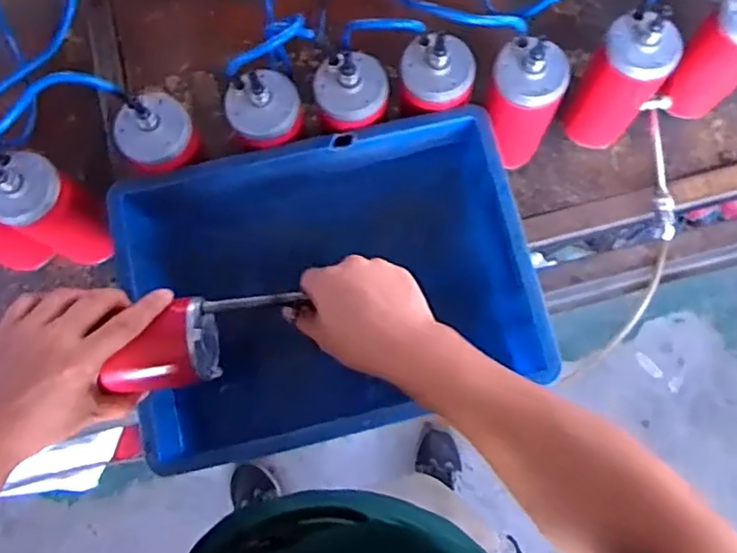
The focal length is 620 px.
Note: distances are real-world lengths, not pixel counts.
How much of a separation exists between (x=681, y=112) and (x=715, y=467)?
0.99 m

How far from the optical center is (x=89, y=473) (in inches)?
53.88

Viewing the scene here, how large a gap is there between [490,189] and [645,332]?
3.405 ft

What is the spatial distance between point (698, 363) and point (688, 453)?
0.21 metres

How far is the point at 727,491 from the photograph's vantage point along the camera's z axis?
4.587ft

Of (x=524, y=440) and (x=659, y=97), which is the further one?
(x=659, y=97)

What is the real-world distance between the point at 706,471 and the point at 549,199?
0.99 metres

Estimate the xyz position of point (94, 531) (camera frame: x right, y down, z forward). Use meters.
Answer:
(-0.617, 0.573, 1.404)

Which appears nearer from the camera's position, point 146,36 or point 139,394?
point 139,394

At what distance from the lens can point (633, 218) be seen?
75.4cm

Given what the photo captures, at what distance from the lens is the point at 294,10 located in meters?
0.84

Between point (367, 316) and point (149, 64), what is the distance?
0.54 metres

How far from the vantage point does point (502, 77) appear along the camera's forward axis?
2.062ft

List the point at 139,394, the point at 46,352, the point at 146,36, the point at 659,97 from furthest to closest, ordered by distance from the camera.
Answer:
the point at 146,36 > the point at 659,97 > the point at 139,394 > the point at 46,352

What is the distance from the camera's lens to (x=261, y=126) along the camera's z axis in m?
0.63

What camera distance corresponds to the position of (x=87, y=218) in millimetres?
795

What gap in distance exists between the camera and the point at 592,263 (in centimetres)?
74.3

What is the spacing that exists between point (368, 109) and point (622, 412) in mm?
1062

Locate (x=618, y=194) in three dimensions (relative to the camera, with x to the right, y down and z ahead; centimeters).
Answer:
(31.3, -10.2, 78.0)

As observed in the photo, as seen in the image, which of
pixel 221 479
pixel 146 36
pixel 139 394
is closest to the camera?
pixel 139 394

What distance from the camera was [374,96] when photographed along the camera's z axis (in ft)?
2.06

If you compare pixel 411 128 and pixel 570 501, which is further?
pixel 411 128

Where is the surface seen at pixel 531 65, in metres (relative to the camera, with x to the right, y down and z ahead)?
(0.162, -0.210, 0.620)
